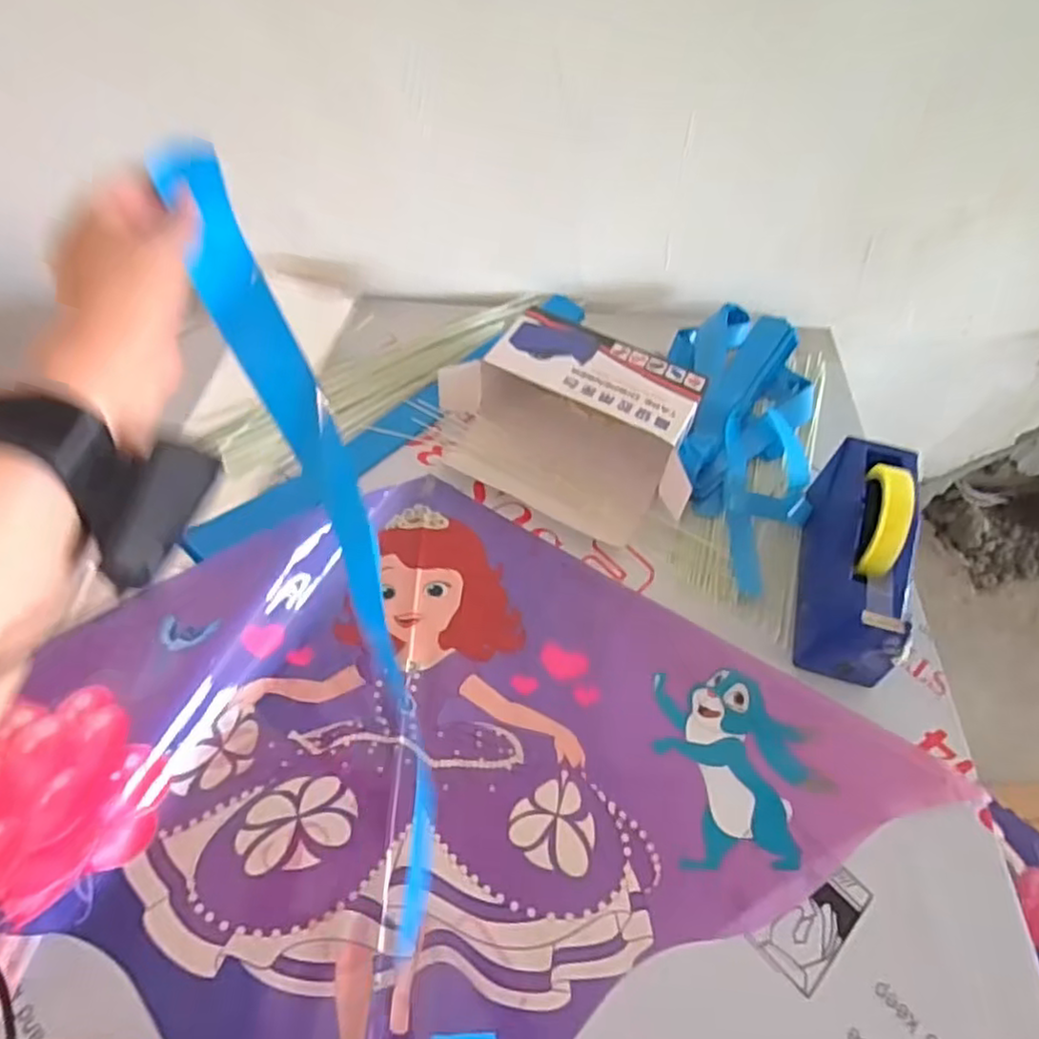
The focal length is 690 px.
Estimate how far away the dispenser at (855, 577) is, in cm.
60.6
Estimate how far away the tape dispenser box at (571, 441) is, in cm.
70.0
